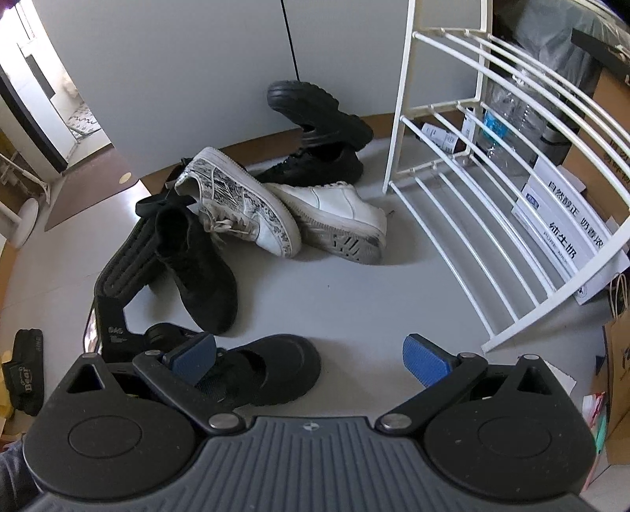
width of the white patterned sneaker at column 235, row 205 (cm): 12.3
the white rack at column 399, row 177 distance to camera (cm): 62.3
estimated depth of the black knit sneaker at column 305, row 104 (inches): 20.3
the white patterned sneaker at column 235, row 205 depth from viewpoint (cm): 54.5
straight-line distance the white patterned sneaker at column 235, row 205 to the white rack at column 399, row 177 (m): 0.365
